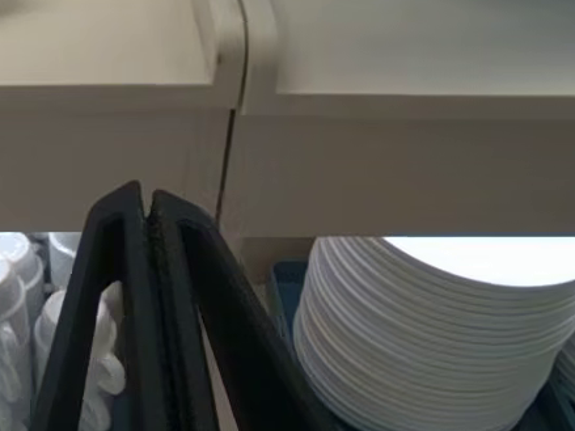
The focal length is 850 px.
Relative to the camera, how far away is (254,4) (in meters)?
0.44

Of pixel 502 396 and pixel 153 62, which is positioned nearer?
pixel 153 62

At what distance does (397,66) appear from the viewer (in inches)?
18.74

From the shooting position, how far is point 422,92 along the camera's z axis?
18.06 inches

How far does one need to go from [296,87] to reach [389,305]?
377mm

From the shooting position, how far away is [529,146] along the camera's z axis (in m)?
0.49

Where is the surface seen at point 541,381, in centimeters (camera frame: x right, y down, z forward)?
(22.9, 15.8, 88.0)

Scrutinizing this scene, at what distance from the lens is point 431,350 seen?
79.6cm

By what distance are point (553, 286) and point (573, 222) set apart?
227 mm

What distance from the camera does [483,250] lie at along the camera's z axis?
761 mm

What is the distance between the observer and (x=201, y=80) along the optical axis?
432 millimetres

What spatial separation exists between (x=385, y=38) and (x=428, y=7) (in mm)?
49

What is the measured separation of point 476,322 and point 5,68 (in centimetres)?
48.6

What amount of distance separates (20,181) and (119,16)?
0.11m

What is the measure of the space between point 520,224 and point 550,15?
12.0cm

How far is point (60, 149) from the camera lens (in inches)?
17.34

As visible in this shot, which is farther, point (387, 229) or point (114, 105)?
point (387, 229)

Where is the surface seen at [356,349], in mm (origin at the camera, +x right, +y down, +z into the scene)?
(59, 125, 837)

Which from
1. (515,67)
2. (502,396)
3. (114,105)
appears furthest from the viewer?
(502,396)

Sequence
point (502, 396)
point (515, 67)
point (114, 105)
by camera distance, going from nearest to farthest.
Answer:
point (114, 105) → point (515, 67) → point (502, 396)

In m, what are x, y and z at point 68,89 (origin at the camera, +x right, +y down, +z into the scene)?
(-0.108, -0.063, 0.415)

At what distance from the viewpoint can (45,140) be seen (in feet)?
1.42

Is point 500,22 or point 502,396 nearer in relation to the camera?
point 500,22
